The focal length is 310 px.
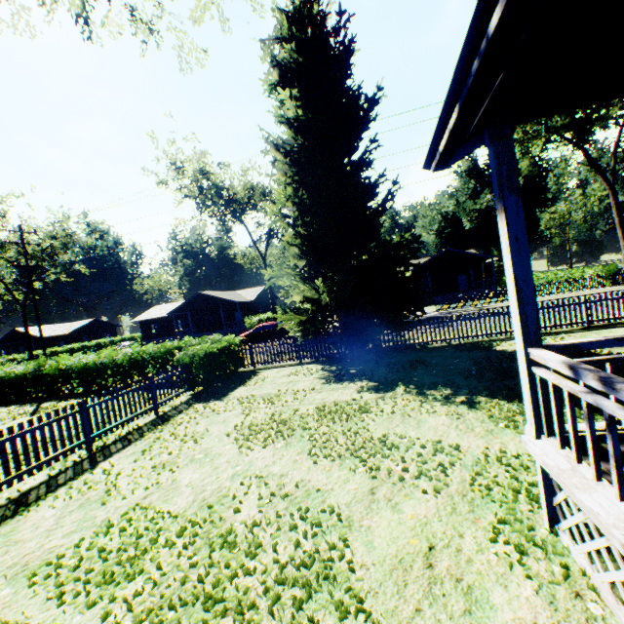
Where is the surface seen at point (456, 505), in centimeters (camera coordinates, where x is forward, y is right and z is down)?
(409, 190, 254)

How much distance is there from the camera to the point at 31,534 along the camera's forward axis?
16.4 feet

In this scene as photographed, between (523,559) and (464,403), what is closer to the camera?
(523,559)

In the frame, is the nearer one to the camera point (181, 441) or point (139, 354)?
point (181, 441)

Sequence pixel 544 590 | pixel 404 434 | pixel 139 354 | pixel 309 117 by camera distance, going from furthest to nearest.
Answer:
pixel 139 354
pixel 309 117
pixel 404 434
pixel 544 590

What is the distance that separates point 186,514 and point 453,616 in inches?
152

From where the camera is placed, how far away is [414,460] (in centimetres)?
530

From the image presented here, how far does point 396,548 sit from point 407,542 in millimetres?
153

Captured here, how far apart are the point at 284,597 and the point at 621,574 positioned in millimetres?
2938

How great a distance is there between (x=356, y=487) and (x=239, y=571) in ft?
6.42

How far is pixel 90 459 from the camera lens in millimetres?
7680

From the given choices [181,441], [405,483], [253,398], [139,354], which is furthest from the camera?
[139,354]

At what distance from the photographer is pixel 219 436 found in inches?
307

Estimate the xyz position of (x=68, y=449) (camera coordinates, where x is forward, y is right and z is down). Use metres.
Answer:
(7.65, -5.96, 3.38)

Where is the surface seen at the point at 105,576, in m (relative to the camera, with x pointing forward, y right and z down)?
(3.82, -2.52, 3.24)

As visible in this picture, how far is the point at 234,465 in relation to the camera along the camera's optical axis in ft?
20.2

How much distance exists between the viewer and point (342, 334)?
12.2m

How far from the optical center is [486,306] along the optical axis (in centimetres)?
2644

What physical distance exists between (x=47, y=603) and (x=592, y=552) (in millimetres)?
5789

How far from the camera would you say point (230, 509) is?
4801 millimetres

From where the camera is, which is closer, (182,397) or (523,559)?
(523,559)

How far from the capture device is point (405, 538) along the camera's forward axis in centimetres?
370

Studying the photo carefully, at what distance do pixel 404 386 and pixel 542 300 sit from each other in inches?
848
